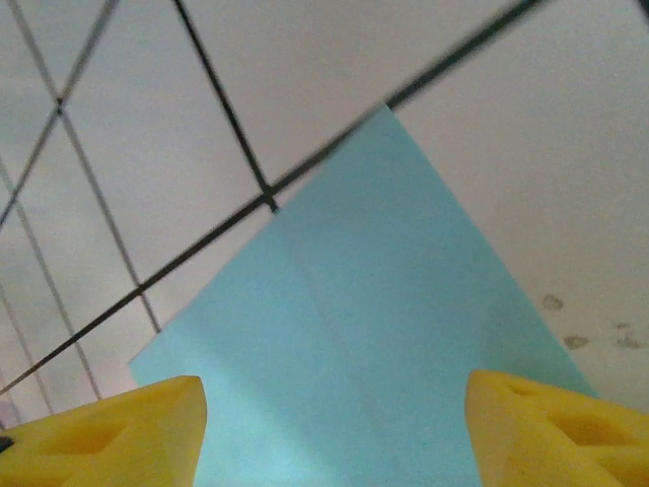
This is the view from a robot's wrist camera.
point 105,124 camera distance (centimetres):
17.6
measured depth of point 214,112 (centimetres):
13.6
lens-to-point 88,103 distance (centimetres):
18.1
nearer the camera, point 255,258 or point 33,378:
point 255,258
